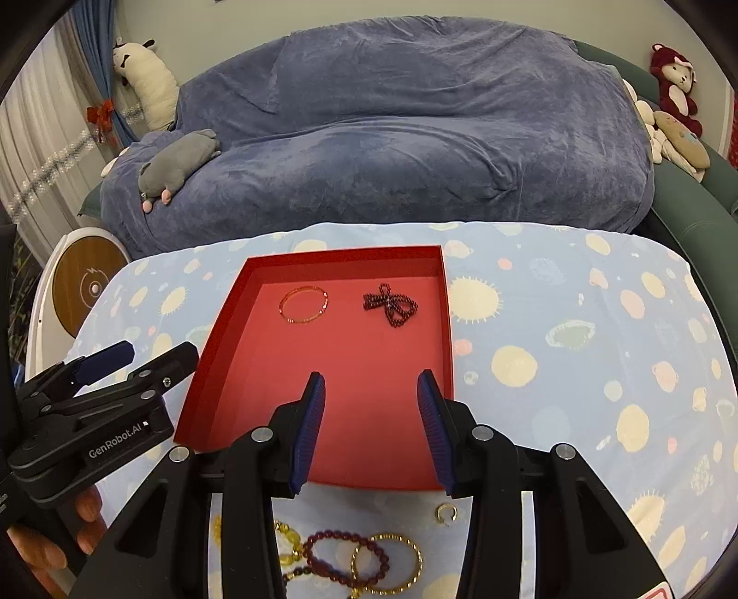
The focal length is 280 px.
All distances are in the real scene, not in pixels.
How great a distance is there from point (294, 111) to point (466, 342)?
3.908 ft

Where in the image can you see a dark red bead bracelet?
(344,560)

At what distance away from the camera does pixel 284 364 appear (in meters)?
0.293

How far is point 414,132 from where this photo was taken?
764 mm

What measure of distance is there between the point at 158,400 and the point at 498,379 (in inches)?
10.35

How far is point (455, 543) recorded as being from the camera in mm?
163

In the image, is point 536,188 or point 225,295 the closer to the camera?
point 225,295

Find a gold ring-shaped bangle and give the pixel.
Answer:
(388, 565)

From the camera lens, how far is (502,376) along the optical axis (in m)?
0.247

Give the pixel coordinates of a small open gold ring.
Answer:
(447,513)

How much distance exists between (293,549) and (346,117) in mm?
1240

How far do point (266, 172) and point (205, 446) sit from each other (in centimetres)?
83.0

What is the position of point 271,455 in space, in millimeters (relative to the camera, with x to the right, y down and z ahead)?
(-29, 43, 73)

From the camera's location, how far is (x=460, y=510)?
181 mm

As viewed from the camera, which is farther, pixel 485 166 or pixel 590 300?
pixel 485 166

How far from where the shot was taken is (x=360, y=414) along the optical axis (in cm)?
24.8

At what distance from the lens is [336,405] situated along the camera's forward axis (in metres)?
0.257

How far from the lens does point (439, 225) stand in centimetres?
39.6

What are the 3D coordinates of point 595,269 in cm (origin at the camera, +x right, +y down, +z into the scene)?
(31.4, -5.7, 30.5)
